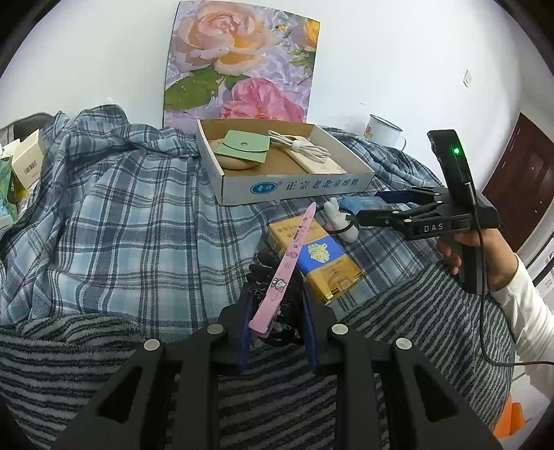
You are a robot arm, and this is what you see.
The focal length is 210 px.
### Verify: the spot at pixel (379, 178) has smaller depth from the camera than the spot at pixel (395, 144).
yes

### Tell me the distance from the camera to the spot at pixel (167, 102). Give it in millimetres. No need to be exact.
294 mm

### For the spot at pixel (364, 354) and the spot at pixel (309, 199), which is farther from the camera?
the spot at pixel (309, 199)

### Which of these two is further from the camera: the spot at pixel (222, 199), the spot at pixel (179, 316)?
the spot at pixel (222, 199)

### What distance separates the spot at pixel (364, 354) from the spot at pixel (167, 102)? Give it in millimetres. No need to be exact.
431 mm

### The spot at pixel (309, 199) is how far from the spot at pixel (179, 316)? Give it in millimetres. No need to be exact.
210 mm

